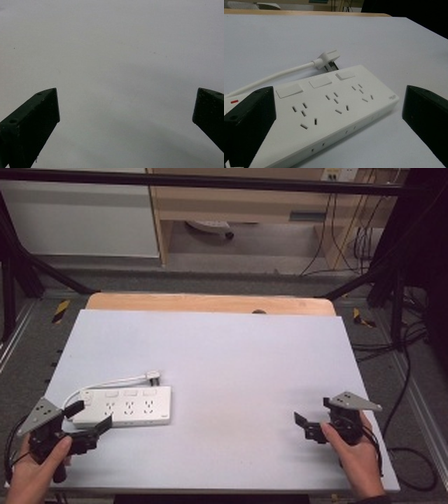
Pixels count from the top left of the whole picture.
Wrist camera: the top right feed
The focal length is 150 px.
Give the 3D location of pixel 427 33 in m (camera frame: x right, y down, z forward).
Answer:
(0.332, -0.183, 0.583)

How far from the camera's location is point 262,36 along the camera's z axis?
0.993 feet

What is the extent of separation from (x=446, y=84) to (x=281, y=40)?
1.170 ft

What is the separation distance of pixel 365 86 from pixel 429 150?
0.363 ft

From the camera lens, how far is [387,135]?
19.9 cm

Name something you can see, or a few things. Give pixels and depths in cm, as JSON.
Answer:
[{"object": "white power strip", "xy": [314, 115], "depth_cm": 16.3}]

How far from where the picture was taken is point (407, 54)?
40.4 centimetres

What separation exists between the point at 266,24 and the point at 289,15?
0.091m

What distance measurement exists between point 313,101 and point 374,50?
9.97 inches

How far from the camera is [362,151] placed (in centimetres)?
17.4

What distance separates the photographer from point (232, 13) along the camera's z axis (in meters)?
0.390

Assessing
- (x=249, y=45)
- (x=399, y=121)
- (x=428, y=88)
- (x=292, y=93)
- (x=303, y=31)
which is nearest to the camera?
(x=292, y=93)

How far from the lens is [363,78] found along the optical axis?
235 millimetres

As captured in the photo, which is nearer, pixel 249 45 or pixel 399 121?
pixel 399 121

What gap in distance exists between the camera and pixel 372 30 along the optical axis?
47.7 centimetres

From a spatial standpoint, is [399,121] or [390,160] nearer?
[390,160]

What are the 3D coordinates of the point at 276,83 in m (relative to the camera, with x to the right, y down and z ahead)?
(-0.088, -0.002, 0.218)

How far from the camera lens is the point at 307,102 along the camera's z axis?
17.3cm
